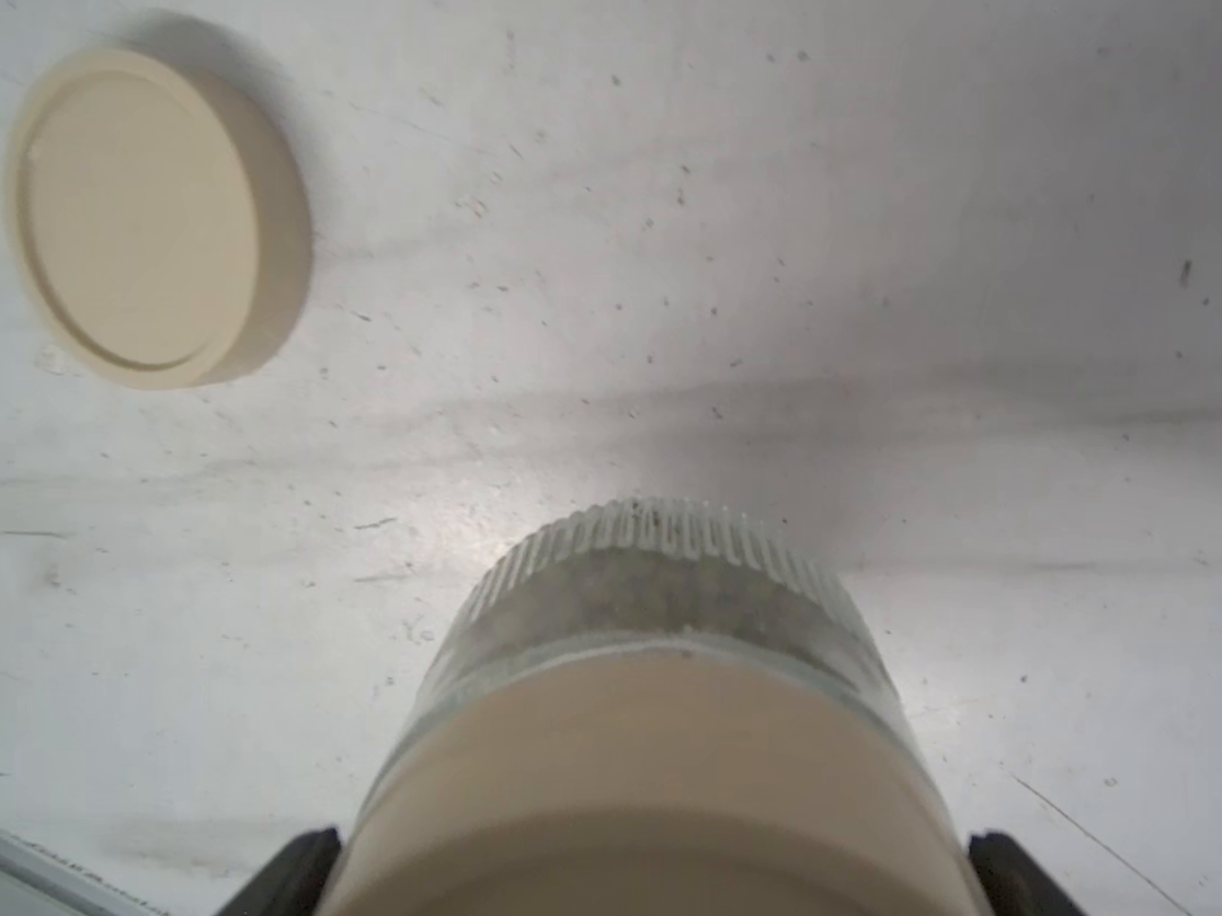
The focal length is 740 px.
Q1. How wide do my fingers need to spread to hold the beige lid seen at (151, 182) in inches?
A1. 3.2 in.

